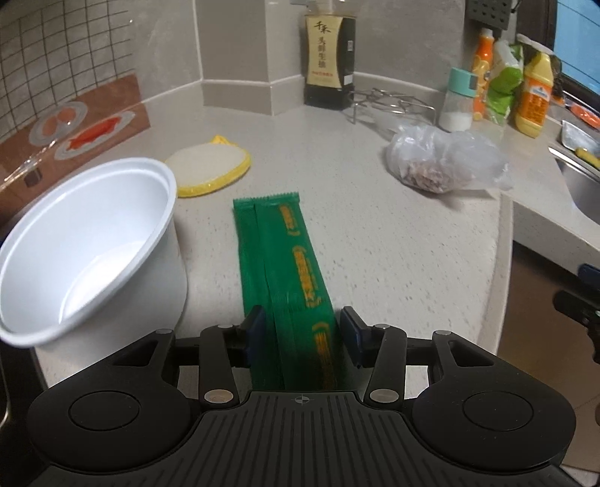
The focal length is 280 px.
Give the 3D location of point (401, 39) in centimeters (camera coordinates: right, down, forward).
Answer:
(19.0, -39.5, 39.9)

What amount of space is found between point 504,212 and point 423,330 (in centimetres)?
19.1

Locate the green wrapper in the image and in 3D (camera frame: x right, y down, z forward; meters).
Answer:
(296, 285), at (-0.002, 0.022, 0.161)

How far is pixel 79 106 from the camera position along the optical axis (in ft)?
1.024

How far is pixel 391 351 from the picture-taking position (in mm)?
82

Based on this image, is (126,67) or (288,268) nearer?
(288,268)

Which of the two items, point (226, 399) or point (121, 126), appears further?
point (121, 126)

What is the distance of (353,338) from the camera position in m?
0.114

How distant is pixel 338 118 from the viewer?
42.8 cm

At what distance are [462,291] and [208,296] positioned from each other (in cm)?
18.1

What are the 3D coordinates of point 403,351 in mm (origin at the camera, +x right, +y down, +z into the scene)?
(33, 34, 81)

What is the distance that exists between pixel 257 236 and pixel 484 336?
6.80 inches

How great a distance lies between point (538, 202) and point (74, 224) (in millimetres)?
494

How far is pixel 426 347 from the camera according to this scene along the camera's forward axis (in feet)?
0.283

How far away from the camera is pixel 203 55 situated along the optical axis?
451mm

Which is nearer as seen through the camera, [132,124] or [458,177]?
[458,177]

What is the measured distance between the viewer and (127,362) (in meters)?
0.071

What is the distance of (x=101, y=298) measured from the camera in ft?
0.290
